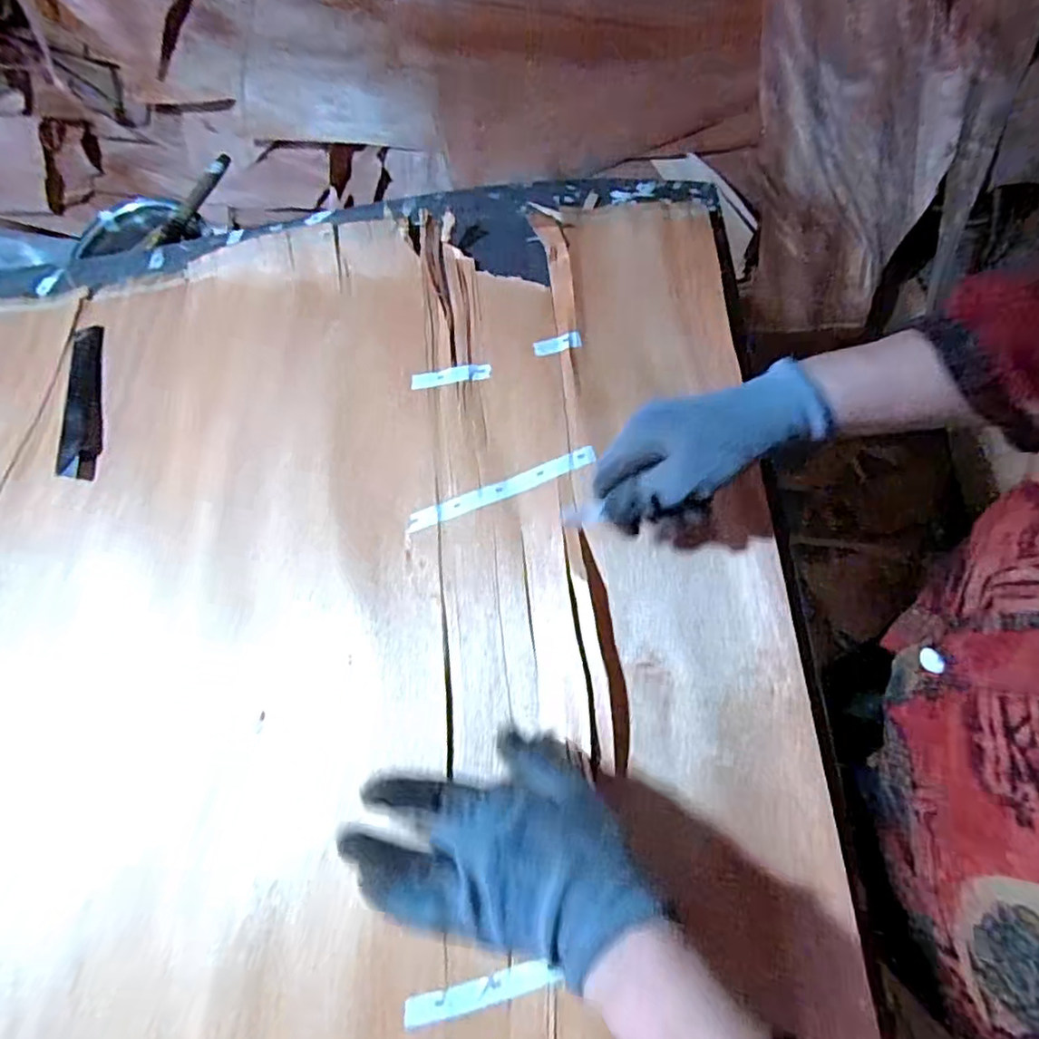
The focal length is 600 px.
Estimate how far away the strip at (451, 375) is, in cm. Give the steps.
Edges: (411, 382), (491, 369)
Physical span ≈ 6.5 cm
Span in pixels = √((491 − 411)² + (382 − 369)²) = 81 px
Distance = focal length × physical span ÷ span in pixels = 600 × 6.5 ÷ 81 = 48.1 cm
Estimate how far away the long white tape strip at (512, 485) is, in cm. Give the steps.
Edges: (407, 527), (595, 454)
Physical span ≈ 14.8 cm
Span in pixels = √((595 − 407)² + (527 − 454)²) = 202 px
Distance = focal length × physical span ÷ span in pixels = 600 × 14.8 ÷ 202 = 44.0 cm
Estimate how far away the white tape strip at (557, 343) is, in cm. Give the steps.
Edges: (533, 352), (581, 337)
Physical span ≈ 4.0 cm
Span in pixels = √((581 − 533)² + (352 − 337)²) = 50 px
Distance = focal length × physical span ÷ span in pixels = 600 × 4.0 ÷ 50 = 48.0 cm
